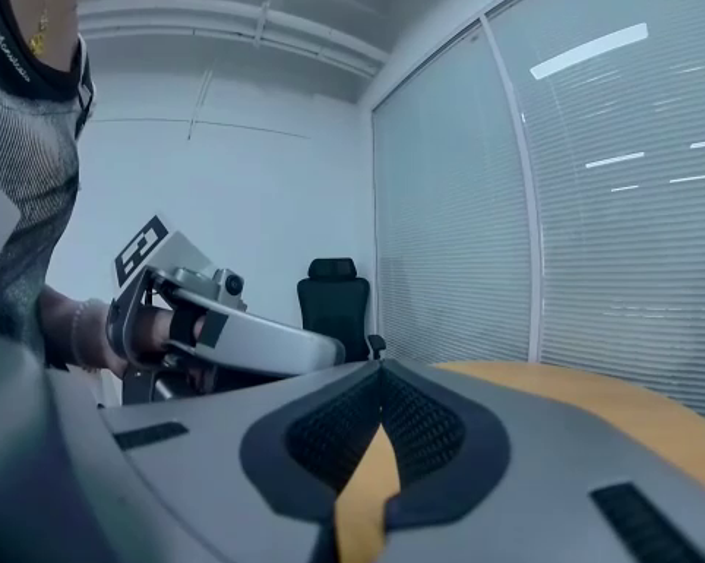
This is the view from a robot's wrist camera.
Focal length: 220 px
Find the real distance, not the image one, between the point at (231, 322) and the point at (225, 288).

About 75 mm

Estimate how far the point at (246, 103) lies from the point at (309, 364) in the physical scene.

About 1983 mm

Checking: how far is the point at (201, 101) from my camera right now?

About 1170 mm

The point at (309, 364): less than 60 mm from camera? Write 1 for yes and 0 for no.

0

